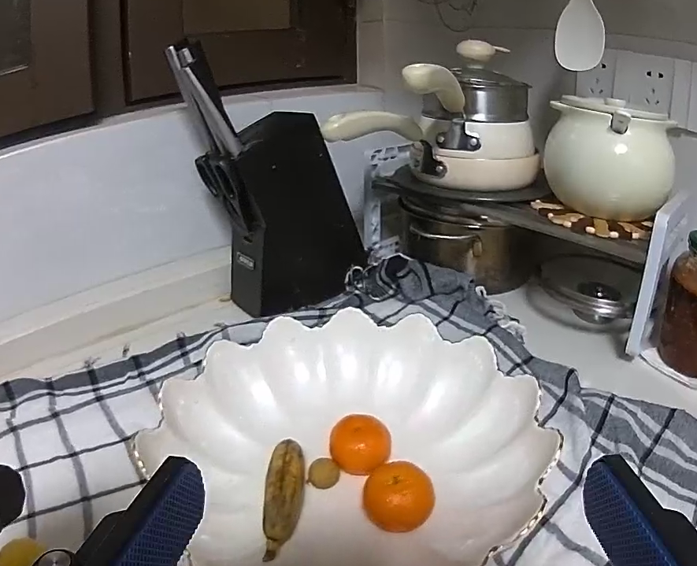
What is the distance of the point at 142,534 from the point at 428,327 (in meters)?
0.35

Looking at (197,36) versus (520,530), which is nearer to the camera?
(520,530)

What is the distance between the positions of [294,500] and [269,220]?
0.32 m

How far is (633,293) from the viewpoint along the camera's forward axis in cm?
52.5

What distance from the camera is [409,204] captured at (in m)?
0.63

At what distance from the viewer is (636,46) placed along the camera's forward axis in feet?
1.62

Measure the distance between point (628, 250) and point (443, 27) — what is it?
1.481 feet

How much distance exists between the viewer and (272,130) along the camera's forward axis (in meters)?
0.51

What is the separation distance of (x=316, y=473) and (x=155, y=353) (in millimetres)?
266

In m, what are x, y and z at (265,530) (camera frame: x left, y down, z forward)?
(0.055, 0.153, 0.274)

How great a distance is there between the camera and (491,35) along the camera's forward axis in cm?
61.9

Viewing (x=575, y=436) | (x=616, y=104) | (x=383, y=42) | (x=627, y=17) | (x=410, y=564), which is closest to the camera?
(x=410, y=564)

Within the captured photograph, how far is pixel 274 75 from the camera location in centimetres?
65.8

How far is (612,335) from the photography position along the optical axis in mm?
512

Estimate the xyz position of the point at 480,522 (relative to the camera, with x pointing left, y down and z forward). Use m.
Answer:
(-0.084, 0.155, 0.280)

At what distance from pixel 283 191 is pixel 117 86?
0.893 ft

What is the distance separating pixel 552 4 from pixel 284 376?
58.4 centimetres

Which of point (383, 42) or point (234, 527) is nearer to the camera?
point (234, 527)

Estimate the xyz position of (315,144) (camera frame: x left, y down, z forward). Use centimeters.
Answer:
(3.8, -15.4, 52.6)

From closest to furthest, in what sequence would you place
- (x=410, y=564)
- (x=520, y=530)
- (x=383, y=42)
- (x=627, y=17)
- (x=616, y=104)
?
(x=520, y=530), (x=410, y=564), (x=616, y=104), (x=627, y=17), (x=383, y=42)

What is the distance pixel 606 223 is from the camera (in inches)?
18.54

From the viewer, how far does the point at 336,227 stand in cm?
58.2

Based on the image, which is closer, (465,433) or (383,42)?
(465,433)
